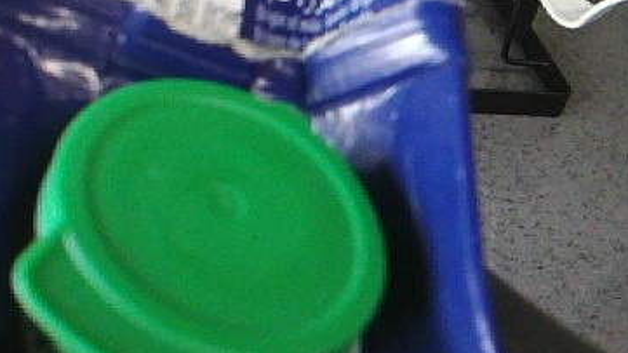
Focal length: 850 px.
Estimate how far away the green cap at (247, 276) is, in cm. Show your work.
Real size: about 2.9 cm
Edges: (38, 205), (369, 318)
Apparent size = sqrt((369 - 38)^2 + (318 - 205)^2) = 350 px
Depth = focal length * real size / apparent size = 850 * 2.9 / 350 = 7.0 cm
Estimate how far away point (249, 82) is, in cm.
9.2
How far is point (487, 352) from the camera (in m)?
0.07
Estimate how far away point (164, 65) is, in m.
0.09
